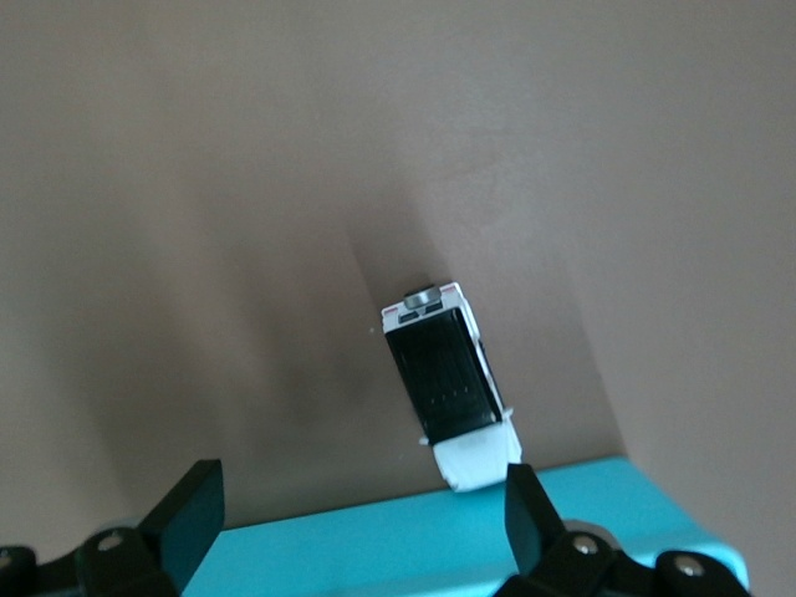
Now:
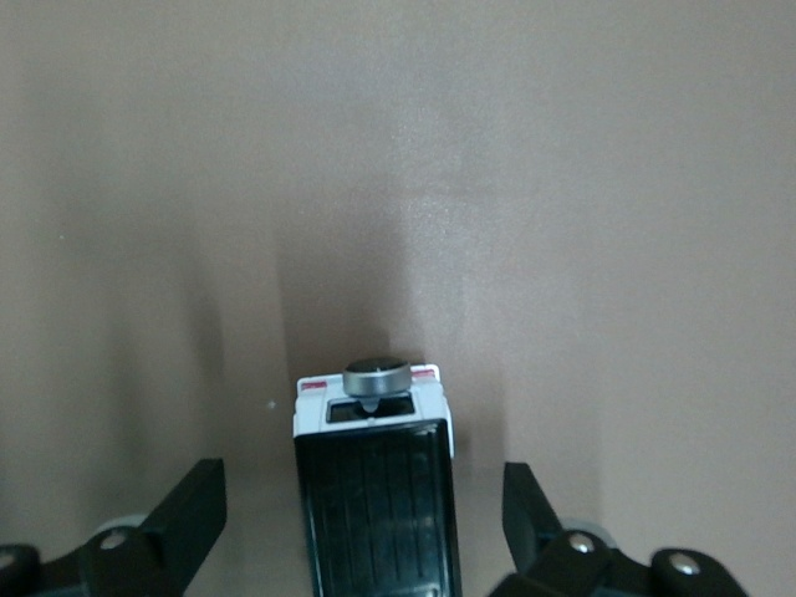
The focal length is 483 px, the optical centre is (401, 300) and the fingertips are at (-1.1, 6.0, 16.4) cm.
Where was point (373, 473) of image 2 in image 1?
[428, 342]
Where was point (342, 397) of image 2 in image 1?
[406, 311]
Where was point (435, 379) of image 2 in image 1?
[456, 291]
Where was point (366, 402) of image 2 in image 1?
[418, 310]
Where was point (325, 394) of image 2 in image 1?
[397, 312]
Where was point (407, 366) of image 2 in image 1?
[437, 286]
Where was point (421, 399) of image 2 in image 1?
[446, 301]
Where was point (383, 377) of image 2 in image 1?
[424, 294]
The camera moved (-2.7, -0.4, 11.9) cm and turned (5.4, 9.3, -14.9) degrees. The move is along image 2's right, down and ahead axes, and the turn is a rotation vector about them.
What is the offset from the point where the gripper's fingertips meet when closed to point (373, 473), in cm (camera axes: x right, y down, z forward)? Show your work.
Same point in image 1: (428, 342)
Lens distortion: small
Without the rotation = (428, 342) rotated by (-5.4, -9.3, 14.9) degrees = (332, 384)
Disparity in y = 384 - 473 = -89 px
Pixels from centre = 384 - 300 = 84 px
Depth = (focal length * move down - pixels from centre * move ahead) / disparity = (483 * (-0.4) - 84 * 11.9) / (-89) = (-193.2 - 999.6) / (-89) = -1192.8 / (-89) = 13.4 cm
Right of the camera = (x - centre x) * depth / focal length = (373 - 401) * 13.4 / 483 = -0.8 cm
Down from the camera = (y - centre y) * depth / focal length = (473 - 300) * 13.4 / 483 = 4.8 cm
Offset = (right, down, depth) - fingertips = (-0.8, 4.8, 13.4) - (-1.1, 6.0, 16.4) = (0.3, -1.2, -3.0) cm
Is that point where the fingertips would close? maybe
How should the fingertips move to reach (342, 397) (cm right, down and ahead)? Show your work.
Same point in image 1: (406, 311)
Lens distortion: small
Without the rotation = (406, 311) rotated by (-5.4, -9.3, 14.9) degrees = (319, 347)
Disparity in y = 347 - 397 = -50 px
Pixels from centre = 347 - 300 = 47 px
Depth = (focal length * move down - pixels from centre * move ahead) / disparity = (483 * (-0.4) - 47 * 11.9) / (-50) = (-193.2 - 559.3) / (-50) = -752.5 / (-50) = 15.1 cm
Right of the camera = (x - centre x) * depth / focal length = (342 - 401) * 15.1 / 483 = -1.8 cm
Down from the camera = (y - centre y) * depth / focal length = (397 - 300) * 15.1 / 483 = 3.0 cm
Offset = (right, down, depth) - fingertips = (-1.8, 3.0, 15.1) - (-1.1, 6.0, 16.4) = (-0.7, -3.0, -1.3) cm
Is that point where the fingertips would close? no
